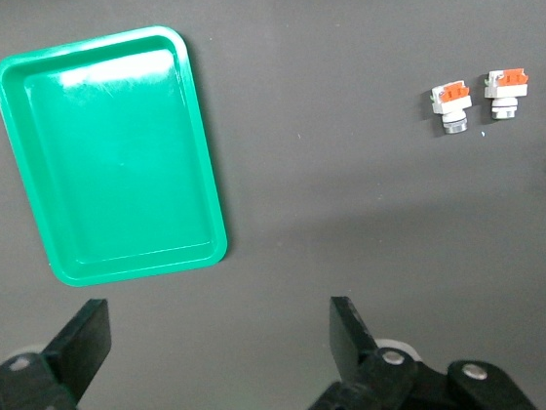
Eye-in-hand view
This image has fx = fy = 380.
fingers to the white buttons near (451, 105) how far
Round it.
45 cm, roughly.

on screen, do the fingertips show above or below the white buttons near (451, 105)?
In the photo, the fingertips are below the white buttons near (451, 105).

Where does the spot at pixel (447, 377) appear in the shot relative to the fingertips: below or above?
In the shot, the spot at pixel (447, 377) is below the fingertips.

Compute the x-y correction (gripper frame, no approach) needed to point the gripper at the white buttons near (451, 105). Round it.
Go 27 cm right and 13 cm up.

